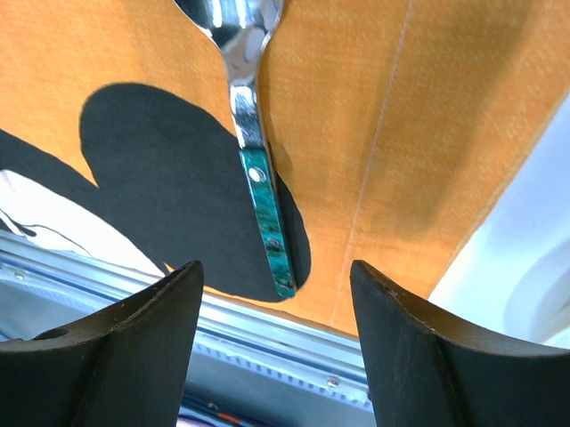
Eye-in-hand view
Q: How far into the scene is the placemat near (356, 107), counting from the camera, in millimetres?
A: 121 millimetres from the camera.
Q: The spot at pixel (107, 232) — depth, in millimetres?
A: Around 251 millimetres.
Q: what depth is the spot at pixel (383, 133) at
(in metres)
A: Its depth is about 0.125 metres.
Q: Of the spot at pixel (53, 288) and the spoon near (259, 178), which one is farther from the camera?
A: The spot at pixel (53, 288), by depth.
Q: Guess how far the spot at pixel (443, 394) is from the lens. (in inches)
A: Its depth is about 2.5 inches.
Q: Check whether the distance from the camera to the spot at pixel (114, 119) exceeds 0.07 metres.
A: Yes
